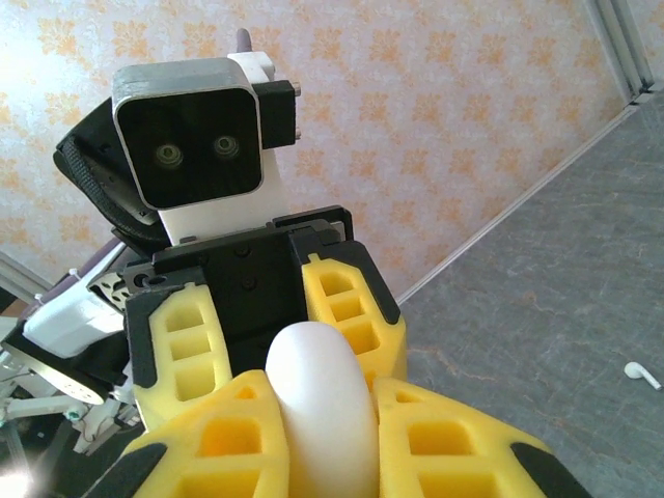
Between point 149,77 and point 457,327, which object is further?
point 457,327

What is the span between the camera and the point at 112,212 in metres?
0.213

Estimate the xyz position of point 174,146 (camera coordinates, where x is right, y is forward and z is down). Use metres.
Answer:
(-0.051, 0.128, -0.031)

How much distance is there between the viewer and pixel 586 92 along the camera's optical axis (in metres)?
0.739

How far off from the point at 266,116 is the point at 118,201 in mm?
115

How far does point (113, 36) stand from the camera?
0.568m

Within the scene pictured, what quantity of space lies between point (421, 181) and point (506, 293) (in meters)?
0.260

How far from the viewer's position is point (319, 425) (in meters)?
0.072

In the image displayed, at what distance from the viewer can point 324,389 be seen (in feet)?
0.254

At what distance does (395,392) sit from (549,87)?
804 mm

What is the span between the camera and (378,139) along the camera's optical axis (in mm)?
700

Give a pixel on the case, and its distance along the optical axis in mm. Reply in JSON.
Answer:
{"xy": [322, 415], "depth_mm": 74}

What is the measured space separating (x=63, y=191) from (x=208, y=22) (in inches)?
13.59

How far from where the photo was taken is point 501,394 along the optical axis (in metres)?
0.492

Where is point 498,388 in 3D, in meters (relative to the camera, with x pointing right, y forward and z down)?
(0.201, 0.500, 0.177)

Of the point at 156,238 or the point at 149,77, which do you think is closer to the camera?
the point at 149,77

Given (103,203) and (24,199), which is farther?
(24,199)

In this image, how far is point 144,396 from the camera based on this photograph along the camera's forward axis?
0.106 metres
